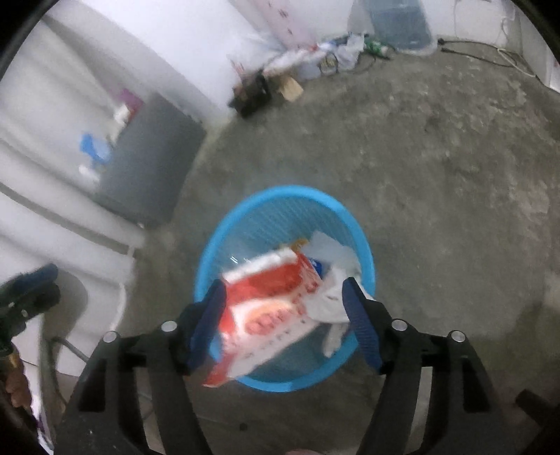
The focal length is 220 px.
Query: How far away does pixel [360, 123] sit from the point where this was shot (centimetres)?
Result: 53.0 cm
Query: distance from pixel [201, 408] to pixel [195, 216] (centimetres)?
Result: 68.7 cm
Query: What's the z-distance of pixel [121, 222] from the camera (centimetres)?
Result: 91.3 cm
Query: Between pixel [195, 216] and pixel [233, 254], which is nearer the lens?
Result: pixel [233, 254]
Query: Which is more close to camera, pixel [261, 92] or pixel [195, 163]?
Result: pixel [261, 92]
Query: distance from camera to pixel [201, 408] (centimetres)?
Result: 45.9 cm
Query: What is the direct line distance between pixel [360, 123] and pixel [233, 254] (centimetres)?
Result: 49.6 cm
